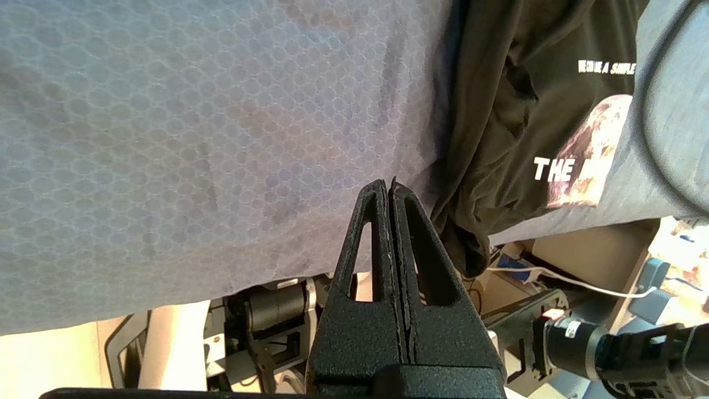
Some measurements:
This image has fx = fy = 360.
The garment located at (498, 138) is at a depth of two hundred fifty-two millimetres.
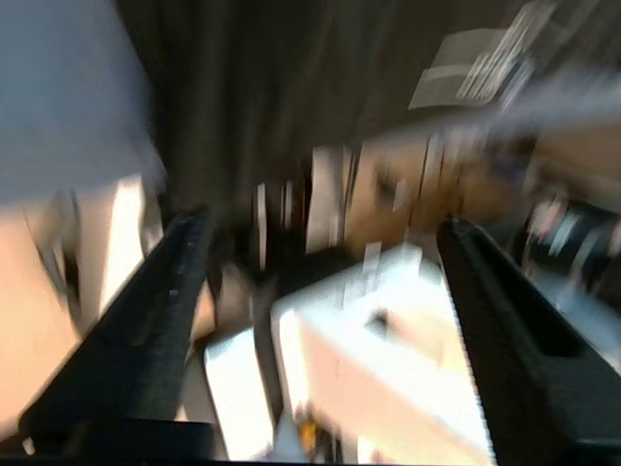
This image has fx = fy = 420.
The spot at (430, 394) is at a depth of three hundred thirty-nine millimetres.
